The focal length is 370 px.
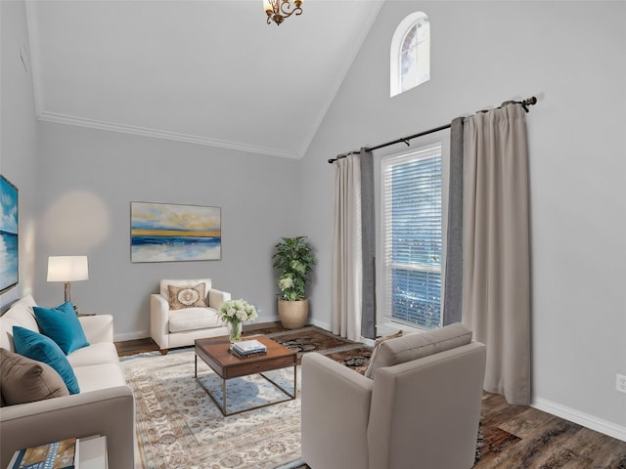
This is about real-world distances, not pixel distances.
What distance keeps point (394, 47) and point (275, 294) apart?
3.92 meters

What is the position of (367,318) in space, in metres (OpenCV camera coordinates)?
(0.67, 1.04, 4.57)

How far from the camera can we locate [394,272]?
446 centimetres

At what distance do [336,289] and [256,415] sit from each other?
2472 millimetres

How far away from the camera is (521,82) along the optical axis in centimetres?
307

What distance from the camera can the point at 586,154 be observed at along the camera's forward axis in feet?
8.81

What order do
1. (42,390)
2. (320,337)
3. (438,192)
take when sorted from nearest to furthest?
(42,390)
(438,192)
(320,337)

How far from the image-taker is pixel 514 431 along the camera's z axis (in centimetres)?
257

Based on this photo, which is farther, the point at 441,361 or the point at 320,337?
the point at 320,337

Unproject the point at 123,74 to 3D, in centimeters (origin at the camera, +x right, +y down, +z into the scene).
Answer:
(-218, -184, 425)

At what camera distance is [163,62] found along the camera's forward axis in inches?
167

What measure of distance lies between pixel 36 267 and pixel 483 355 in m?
4.73

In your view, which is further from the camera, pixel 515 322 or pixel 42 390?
pixel 515 322

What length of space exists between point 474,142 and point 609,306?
1.64 m

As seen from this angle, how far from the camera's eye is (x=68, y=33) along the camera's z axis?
3.69 metres

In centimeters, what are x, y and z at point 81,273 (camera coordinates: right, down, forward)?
(-241, 40, 385)

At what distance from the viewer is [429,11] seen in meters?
3.92

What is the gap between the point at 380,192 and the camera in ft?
14.9

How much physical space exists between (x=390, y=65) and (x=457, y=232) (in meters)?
2.23

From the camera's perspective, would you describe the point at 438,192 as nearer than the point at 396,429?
No

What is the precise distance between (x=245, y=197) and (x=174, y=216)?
113 cm

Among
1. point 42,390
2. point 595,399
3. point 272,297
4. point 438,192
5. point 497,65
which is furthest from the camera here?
point 272,297

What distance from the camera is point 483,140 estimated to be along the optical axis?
128 inches
